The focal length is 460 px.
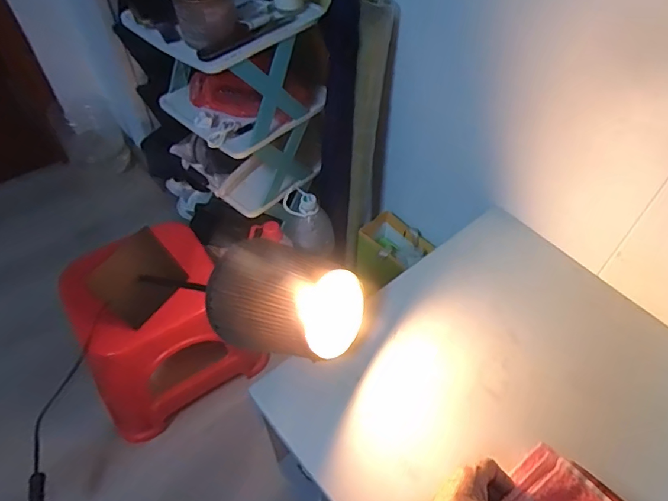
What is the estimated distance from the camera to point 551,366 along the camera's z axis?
22.96 inches

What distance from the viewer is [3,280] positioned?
128.2cm

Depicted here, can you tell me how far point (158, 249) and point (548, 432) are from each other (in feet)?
2.116

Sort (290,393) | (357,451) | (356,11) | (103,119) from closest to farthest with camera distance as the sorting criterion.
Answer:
(357,451) < (290,393) < (356,11) < (103,119)

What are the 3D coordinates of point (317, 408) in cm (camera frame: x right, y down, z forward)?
(-1.8, 19.7, 58.9)

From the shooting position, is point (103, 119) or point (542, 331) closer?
point (542, 331)

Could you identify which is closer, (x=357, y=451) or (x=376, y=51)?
(x=357, y=451)

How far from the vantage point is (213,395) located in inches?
37.91

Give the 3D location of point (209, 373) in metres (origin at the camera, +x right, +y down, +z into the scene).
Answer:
(-0.235, 0.235, 0.927)

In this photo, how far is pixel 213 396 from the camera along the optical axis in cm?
96.3

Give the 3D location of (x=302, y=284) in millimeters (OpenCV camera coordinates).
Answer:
(-33, 38, 530)

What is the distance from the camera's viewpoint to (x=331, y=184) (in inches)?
38.43

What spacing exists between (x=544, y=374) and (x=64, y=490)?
81.9 cm

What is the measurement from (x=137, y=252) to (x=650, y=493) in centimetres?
78.1

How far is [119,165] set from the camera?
4.381 ft

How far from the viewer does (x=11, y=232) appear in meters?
1.274

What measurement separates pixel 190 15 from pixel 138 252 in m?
0.377

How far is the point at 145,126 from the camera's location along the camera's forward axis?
3.933 feet

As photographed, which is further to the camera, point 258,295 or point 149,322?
point 149,322

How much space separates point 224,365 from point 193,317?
13.9 centimetres

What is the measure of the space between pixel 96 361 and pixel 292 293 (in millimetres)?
449

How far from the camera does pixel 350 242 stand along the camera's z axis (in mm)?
1033

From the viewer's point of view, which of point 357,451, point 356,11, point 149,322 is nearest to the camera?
point 357,451
